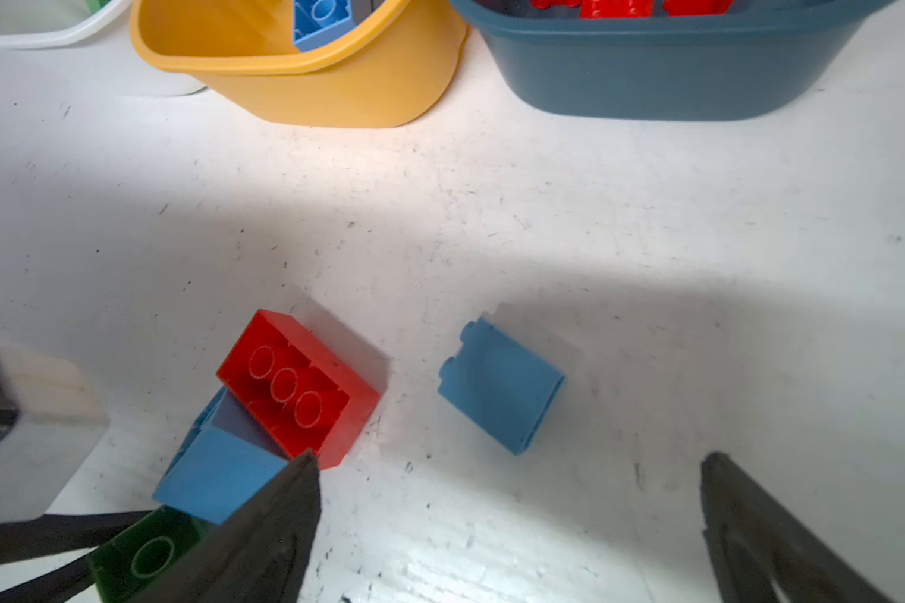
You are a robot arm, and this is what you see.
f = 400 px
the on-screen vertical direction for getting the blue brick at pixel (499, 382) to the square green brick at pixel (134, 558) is down
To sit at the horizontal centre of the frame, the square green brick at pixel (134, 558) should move right.
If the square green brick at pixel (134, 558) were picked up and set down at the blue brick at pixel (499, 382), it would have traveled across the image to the right.
